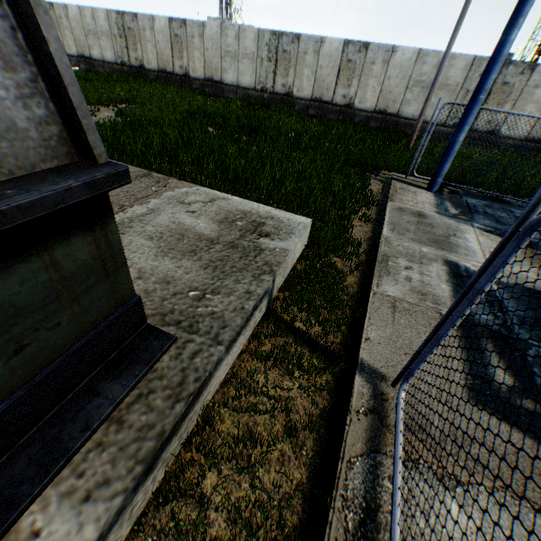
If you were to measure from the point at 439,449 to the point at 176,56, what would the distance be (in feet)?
75.4

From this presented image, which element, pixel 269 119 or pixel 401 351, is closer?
pixel 401 351

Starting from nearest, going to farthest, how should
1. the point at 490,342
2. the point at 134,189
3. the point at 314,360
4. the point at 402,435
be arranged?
the point at 402,435, the point at 314,360, the point at 490,342, the point at 134,189

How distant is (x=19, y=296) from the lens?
147 cm

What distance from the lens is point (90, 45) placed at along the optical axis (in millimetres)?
19469

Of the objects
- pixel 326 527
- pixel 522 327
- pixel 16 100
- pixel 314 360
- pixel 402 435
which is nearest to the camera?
pixel 16 100

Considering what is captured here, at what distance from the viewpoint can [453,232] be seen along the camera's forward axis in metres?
6.03

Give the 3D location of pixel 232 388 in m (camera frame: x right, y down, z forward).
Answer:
(-0.41, 1.26, 2.89)

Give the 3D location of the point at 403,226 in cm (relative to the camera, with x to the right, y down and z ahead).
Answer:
(296, -99, 600)

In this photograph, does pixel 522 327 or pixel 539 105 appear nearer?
pixel 522 327

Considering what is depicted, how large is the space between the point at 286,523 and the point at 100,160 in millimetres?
2874

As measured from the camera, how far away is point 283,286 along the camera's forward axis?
4.11 metres

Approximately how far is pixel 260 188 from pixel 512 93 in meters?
14.4

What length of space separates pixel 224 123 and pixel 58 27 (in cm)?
1952

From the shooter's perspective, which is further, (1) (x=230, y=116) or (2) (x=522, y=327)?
(1) (x=230, y=116)

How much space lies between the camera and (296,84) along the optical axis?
15.8 meters

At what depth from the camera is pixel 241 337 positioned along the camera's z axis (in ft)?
9.51

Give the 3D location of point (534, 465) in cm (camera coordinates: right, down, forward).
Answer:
(241, 178, 247)

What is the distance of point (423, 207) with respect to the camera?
6.98 metres

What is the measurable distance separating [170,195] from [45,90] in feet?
11.3

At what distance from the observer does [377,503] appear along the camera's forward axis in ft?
6.96

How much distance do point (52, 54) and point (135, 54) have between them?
77.4 feet

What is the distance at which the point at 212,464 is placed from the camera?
2344 mm
